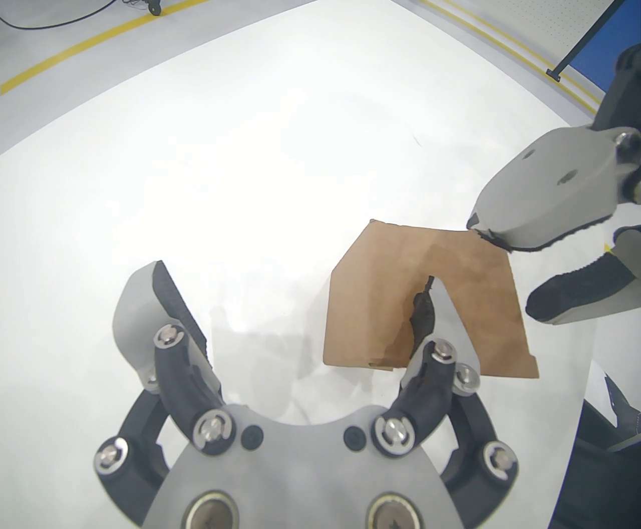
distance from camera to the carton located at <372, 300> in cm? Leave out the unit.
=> 12.3
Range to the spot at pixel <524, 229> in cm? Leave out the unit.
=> 6.6
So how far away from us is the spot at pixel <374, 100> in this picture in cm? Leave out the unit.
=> 31.1
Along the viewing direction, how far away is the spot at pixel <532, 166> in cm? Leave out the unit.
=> 7.6
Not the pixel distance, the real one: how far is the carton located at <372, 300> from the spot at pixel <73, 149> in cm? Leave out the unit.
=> 29.5
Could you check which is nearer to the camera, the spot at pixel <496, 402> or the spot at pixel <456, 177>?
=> spot at pixel <496, 402>
